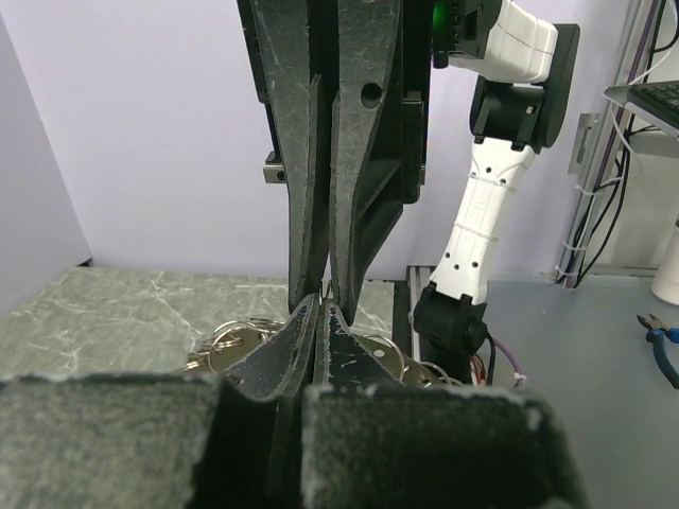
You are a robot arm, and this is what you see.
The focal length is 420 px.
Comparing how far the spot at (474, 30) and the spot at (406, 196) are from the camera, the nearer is the spot at (406, 196).
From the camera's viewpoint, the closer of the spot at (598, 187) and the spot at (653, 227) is the spot at (598, 187).
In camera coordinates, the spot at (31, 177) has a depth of 778 mm.
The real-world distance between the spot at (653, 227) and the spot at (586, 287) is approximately 220 mm.
